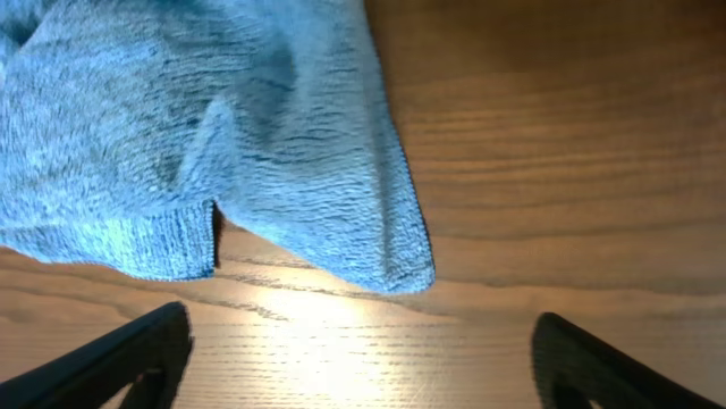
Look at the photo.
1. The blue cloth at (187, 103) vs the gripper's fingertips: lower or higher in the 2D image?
higher
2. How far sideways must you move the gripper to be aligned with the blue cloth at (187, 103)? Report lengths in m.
0.089 m left
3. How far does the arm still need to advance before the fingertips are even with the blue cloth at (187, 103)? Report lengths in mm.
120 mm
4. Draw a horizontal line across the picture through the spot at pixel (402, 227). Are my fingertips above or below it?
below
